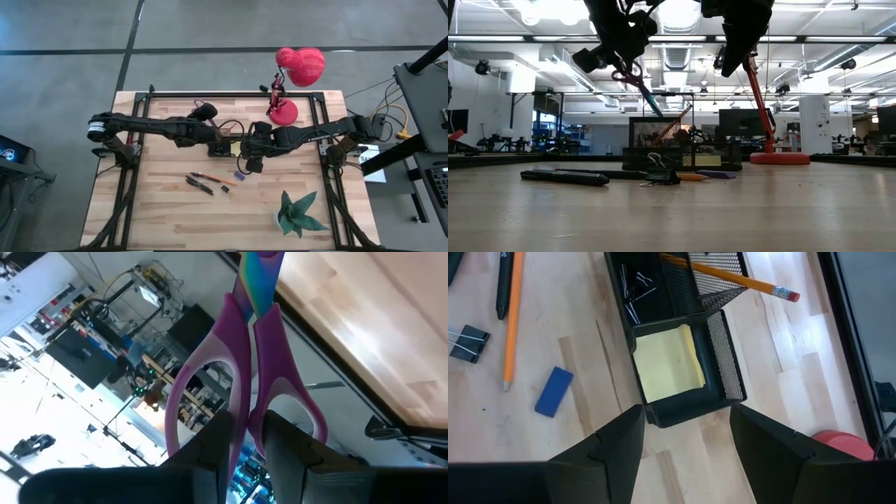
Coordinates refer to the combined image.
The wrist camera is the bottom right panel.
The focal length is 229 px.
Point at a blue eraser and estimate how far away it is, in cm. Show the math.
Position in the image: (554, 391)
Edges: (542, 415), (565, 369)
Size in pixels = √((565 − 542)² + (415 − 369)²) = 51 px
True size ≈ 5.1 cm
Distance = focal length × true size / size in pixels = 229 × 5.1 / 51 = 22.9 cm
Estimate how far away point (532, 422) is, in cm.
23.1
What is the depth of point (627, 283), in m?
0.263
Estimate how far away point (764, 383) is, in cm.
31.5
